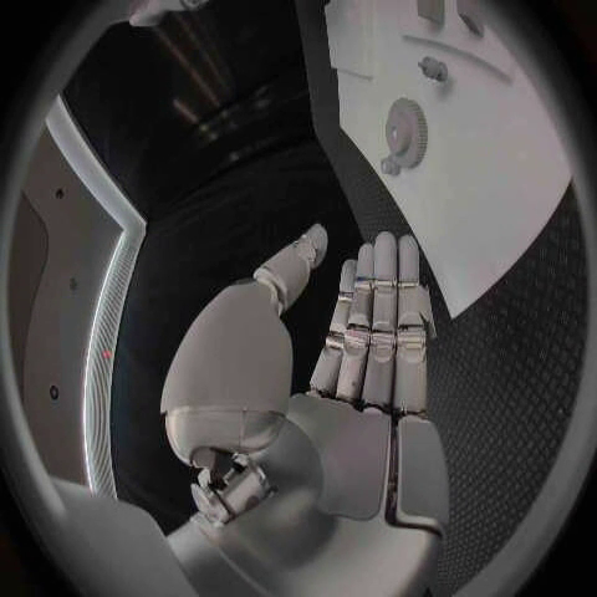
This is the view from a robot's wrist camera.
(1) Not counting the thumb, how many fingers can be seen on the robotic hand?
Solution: Four fingers
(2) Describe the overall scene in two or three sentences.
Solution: A pale grey robotic hand with metallic joints reaches into view, its palm and fingers open. Beyond it, a light-coloured board holding a toothed wheel and other small grey parts lies on a dark textured surface. A glowing light strip runs along the left side, and the round lens leaves the corners of the picture dark.
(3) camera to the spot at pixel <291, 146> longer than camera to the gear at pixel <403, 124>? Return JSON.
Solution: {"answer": true}
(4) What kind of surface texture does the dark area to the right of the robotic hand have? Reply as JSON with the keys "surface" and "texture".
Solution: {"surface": "dark area right of the hand", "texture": "small repeating bumps or dimples"}
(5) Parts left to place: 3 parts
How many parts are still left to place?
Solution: There are 3 parts left to place.
